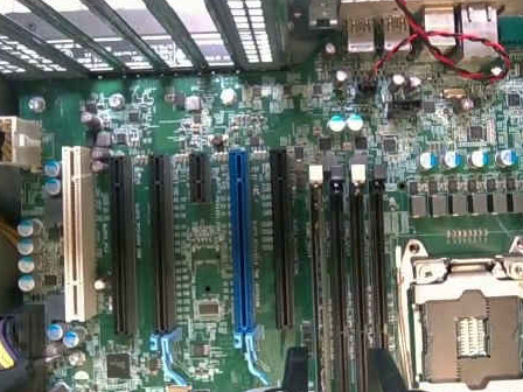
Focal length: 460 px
How far apart, point to point, are the CPU socket near [473, 329] and the spot at pixel [14, 293] (cm)? Number only. Answer: 23.6
What's the z-distance of the spot at pixel [291, 195] from the camera (cm)? Number only. Answer: 23.5
How far off is the CPU socket near [473, 329] from whoever took this picture (cm)? Number only. Answer: 22.7
From this vantage point, how far off is the spot at pixel [38, 182] (cm)? Number only. Answer: 24.8
Is the spot at pixel [266, 308] more than 10 cm from where the picture was taken? Answer: yep
Depth to the spot at pixel [206, 177], please. (in cm) Number only. Answer: 23.6
What is the depth value of the spot at pixel [268, 264] (cm)? Number only. Answer: 23.7
